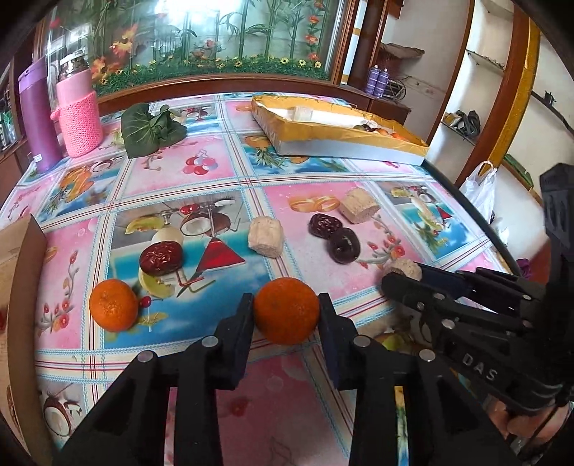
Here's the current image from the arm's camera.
Between the spot at pixel <244, 183> and the spot at pixel <448, 169>, what's the distance? (Unit: centimeters) A rough figure will do. Tell me briefly. Straight line: 142 centimetres.
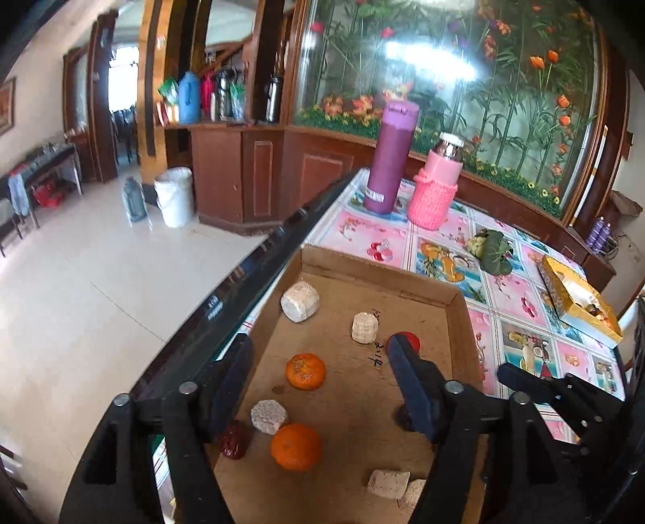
Between the spot at pixel <398, 210> and the spot at pixel <157, 163>, what's the distance? (Unit: centimeters) A rough figure will do. Tell me briefly. Straight line: 199 centimetres.
